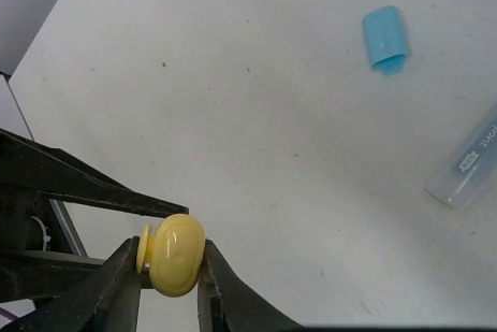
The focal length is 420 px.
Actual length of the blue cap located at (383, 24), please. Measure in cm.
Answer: 5 cm
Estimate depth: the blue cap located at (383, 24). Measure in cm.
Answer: 29 cm
